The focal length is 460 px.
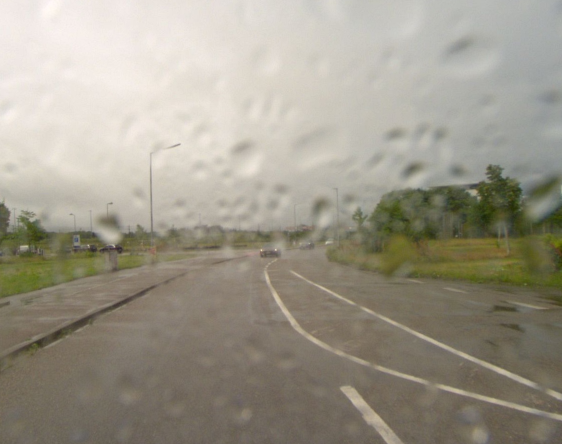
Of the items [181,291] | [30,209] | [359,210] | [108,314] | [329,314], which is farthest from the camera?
[359,210]

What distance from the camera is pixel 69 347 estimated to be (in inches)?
269

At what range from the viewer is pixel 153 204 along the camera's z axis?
1313 inches

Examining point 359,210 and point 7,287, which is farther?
point 359,210

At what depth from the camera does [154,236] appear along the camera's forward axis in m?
33.3

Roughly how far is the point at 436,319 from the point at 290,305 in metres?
3.65

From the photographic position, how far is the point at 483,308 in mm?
12334

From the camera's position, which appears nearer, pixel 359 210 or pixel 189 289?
pixel 189 289

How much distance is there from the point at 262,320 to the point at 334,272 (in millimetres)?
15338

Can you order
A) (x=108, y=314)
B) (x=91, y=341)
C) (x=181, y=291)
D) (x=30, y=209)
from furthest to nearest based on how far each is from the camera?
(x=30, y=209)
(x=181, y=291)
(x=108, y=314)
(x=91, y=341)

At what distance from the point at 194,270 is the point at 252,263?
1038 centimetres

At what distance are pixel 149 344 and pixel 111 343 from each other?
2.16 feet

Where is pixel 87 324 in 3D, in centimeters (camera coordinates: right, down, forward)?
(-403, 212, 881)

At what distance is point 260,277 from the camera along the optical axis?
70.6ft

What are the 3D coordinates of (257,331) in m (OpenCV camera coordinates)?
(-0.52, 2.13, 8.77)

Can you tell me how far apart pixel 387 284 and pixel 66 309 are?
12044 millimetres

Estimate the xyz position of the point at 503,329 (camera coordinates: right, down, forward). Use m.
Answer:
(4.16, 2.10, 9.43)

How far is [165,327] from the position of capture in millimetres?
8685

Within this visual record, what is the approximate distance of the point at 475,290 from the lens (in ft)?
57.8

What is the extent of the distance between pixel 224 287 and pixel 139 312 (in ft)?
21.2

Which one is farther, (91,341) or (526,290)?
(526,290)

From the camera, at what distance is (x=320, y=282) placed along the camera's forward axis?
18.9 meters

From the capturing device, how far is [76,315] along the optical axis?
31.4ft
